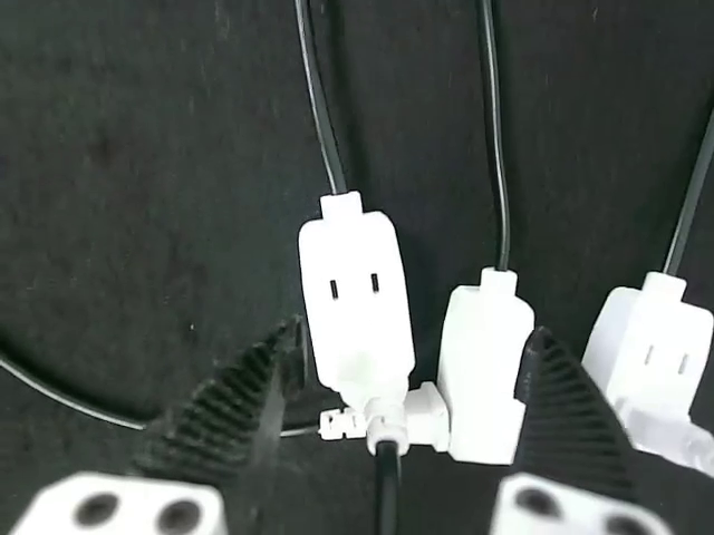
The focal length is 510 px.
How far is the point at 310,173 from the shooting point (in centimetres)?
15.9

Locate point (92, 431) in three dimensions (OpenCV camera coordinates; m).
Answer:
(-0.085, 0.057, 0.167)

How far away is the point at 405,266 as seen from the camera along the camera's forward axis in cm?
16.6

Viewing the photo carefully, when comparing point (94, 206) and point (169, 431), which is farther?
point (94, 206)

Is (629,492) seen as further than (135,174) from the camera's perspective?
No

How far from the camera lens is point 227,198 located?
0.158m

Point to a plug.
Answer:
(385, 429)

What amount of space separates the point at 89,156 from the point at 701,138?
7.66 inches

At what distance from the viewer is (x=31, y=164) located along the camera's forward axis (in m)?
0.153

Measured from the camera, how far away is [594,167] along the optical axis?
0.165 metres

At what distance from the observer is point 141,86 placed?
0.498ft

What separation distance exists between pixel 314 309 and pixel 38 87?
0.105 m

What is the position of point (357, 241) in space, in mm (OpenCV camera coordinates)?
(2, -5, 140)

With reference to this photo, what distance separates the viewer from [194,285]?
0.532ft

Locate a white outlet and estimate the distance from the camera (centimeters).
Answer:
(355,301), 13.9 centimeters

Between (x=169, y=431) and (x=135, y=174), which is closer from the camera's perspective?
(x=169, y=431)

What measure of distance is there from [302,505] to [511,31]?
0.170 m

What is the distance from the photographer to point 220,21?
15.0 cm

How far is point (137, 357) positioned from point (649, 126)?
182 millimetres
